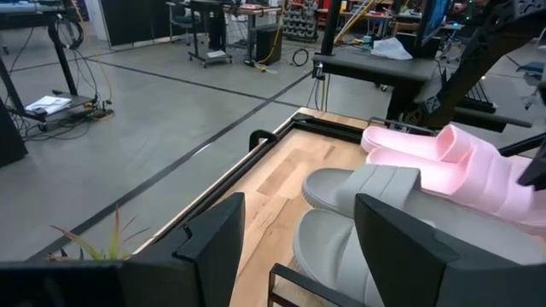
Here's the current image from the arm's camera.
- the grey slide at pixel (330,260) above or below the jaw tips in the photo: below
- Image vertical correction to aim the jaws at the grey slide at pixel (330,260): down
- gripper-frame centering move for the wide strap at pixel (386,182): 127 mm to the right, 93 mm down
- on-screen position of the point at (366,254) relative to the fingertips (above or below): below
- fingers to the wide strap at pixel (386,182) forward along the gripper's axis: 217 mm
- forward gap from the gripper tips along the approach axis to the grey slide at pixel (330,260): 126 mm
